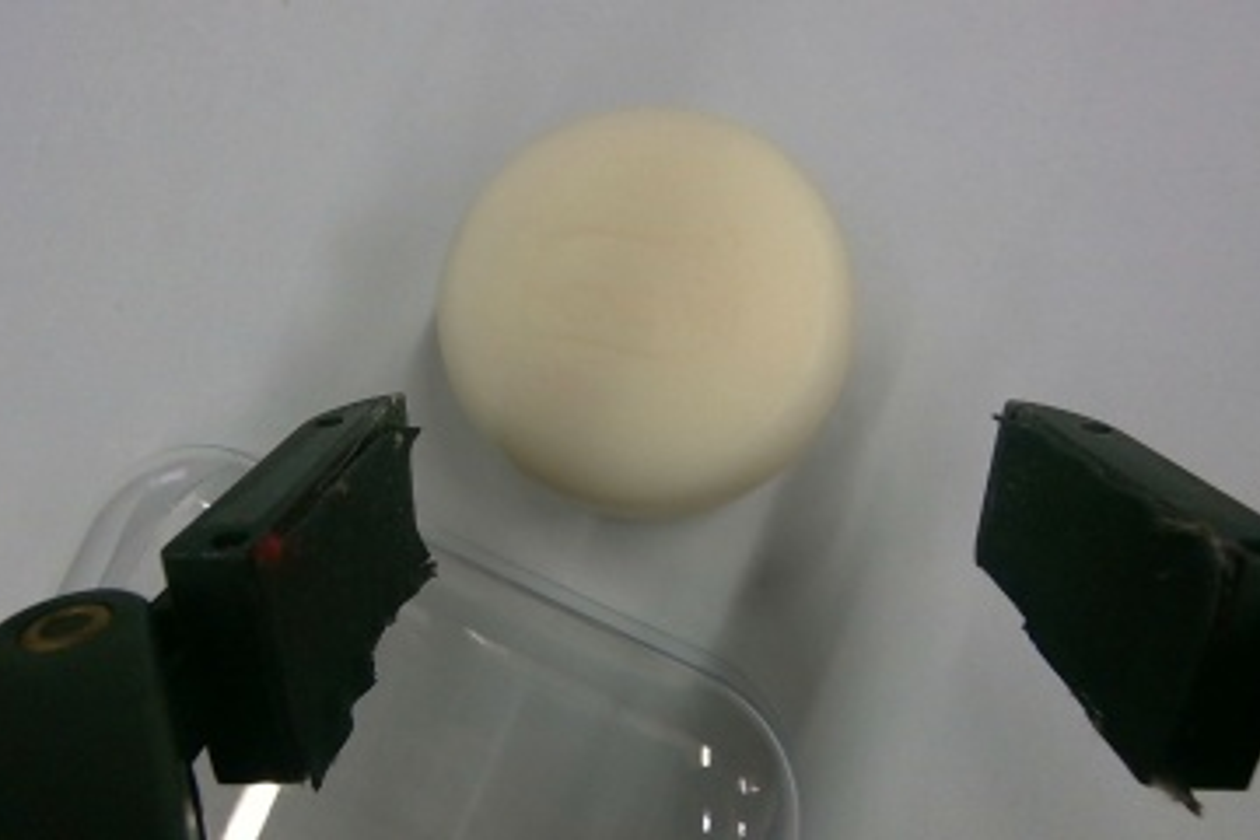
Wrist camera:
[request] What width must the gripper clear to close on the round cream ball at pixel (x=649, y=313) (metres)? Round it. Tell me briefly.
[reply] The round cream ball at pixel (x=649, y=313) measures 0.06 m across.
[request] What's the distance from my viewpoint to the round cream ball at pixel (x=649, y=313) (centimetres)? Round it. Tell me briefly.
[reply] From the lens, the round cream ball at pixel (x=649, y=313) is about 11 cm away.
